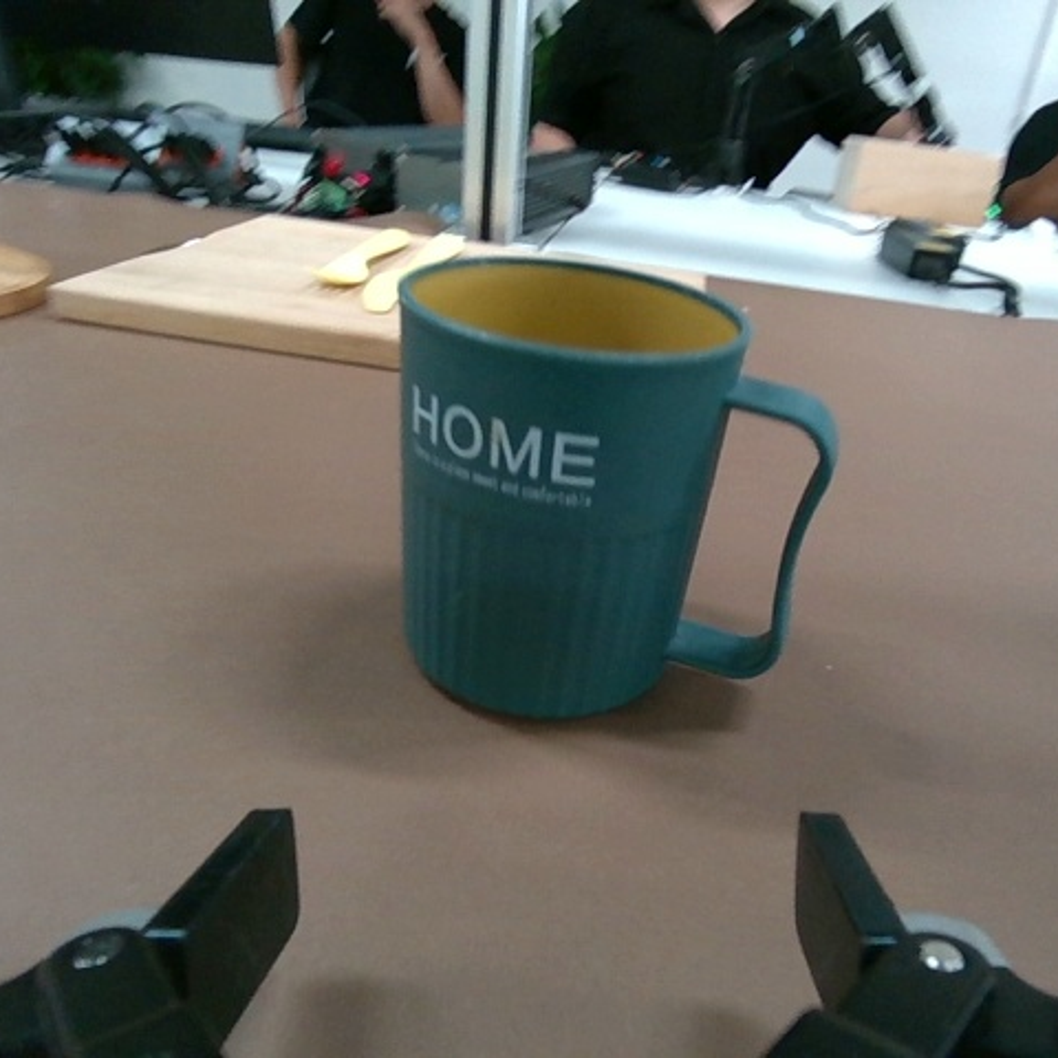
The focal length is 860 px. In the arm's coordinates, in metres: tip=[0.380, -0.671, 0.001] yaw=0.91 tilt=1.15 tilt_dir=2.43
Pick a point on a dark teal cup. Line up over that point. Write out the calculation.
Dark teal cup: at (571, 391)
Going straight down, the gripper lands at: (543, 888)
Offset right in the picture ≈ -0.003 m
Offset up in the picture ≈ 0.045 m
Picture right, in the arm's axes = (cos(yaw), sin(yaw)) = (cos(0.91), sin(0.91)) = (0.614, 0.790)
Picture up, in the arm's axes = (-sin(yaw), cos(yaw)) = (-0.790, 0.614)
Move = offset right × picture right + offset up × picture up = -0.003 × (0.614, 0.790) + 0.045 × (-0.790, 0.614) = (-0.037, 0.025) m
New position = tip + move = (0.380, -0.671) + (-0.037, 0.025) = (0.343, -0.646) m
Distance to move = √((-0.037)² + 0.025²) = 0.045 m
Lined up to begin with (within 0.02 m)? 0.045 ≥ 0.02, so no
